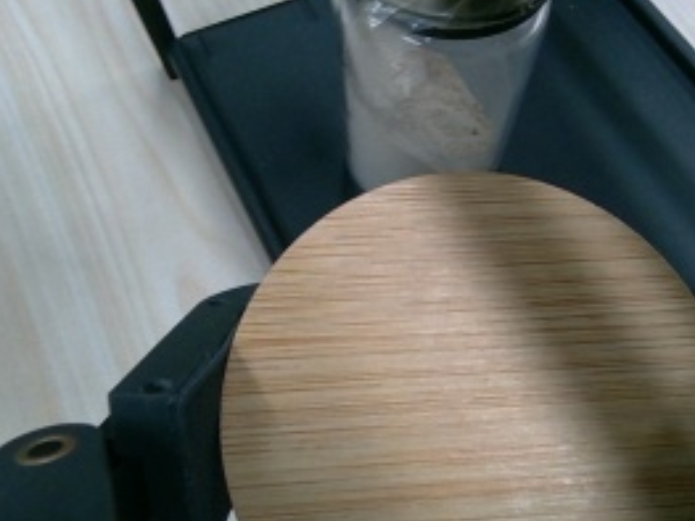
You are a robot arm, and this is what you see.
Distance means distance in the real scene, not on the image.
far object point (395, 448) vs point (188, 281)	Point (188, 281).
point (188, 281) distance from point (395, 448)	21 cm.
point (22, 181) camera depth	30 cm.
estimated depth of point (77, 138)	31 cm.
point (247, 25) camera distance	34 cm.
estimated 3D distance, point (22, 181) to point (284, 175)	13 cm.
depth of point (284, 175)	29 cm.
